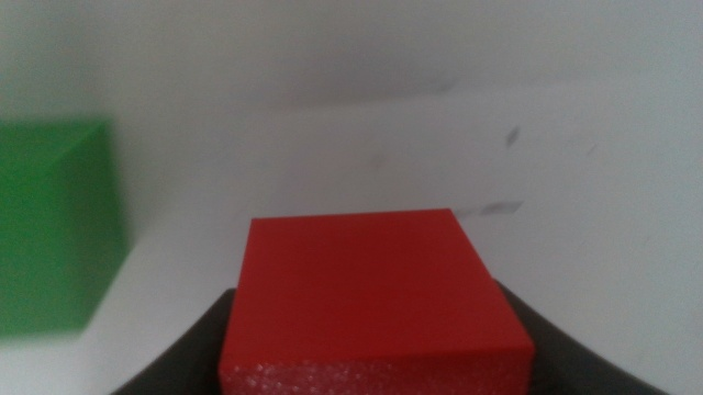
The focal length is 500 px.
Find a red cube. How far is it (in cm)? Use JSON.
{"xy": [368, 296], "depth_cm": 8.7}
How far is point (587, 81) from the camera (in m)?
0.190
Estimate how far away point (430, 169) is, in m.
0.190
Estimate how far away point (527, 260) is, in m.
0.213
